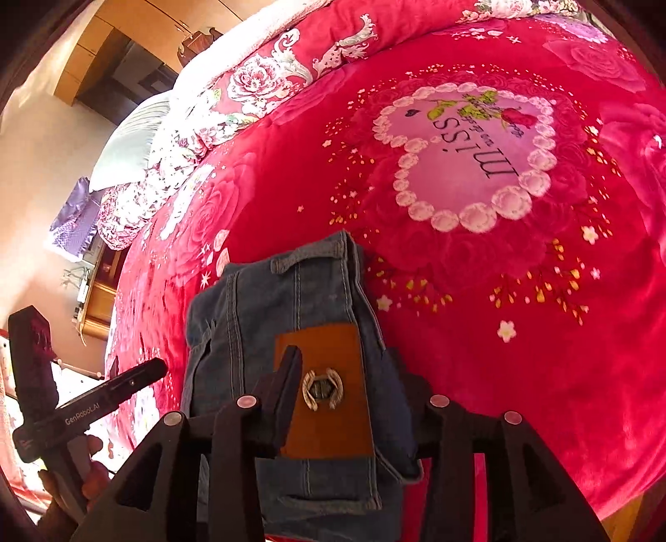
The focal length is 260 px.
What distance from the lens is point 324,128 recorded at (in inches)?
12.46

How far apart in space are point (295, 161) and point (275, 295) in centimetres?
22.8

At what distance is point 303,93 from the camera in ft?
1.328

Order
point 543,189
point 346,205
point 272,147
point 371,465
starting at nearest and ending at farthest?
point 371,465 < point 543,189 < point 346,205 < point 272,147

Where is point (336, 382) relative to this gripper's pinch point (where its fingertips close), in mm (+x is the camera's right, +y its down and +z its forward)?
(-3, 15, 4)

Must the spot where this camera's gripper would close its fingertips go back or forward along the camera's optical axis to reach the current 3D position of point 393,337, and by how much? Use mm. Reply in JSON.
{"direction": "forward", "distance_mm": 42}

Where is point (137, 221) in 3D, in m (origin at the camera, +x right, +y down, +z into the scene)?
(-0.745, -0.243, 0.705)

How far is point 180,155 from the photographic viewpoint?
52.0 cm

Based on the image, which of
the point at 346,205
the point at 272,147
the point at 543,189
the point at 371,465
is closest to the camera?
the point at 371,465

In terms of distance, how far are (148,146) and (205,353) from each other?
79.3cm

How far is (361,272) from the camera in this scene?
0.164m

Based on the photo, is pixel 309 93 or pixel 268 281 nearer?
pixel 268 281

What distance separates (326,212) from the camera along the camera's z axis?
249 millimetres

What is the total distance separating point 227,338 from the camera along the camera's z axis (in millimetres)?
170

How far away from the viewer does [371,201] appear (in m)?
0.222

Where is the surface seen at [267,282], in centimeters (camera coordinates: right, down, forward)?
(-5.1, -0.4, 17.6)

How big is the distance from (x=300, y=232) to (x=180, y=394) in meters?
0.269

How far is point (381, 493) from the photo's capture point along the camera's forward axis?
10.9cm

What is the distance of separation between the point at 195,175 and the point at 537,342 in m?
0.759

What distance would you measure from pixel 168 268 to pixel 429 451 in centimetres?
53.4

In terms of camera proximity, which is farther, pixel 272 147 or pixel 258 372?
pixel 272 147

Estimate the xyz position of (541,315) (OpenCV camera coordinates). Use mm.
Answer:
(126, 17, 124)

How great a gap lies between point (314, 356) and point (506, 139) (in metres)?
0.244

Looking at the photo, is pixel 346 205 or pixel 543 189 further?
pixel 346 205

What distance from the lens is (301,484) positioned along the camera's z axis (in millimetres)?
112

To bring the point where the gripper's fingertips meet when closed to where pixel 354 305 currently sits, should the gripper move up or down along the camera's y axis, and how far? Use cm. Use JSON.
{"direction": "up", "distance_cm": 2.6}

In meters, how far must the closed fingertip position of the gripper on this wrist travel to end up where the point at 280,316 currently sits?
0.054
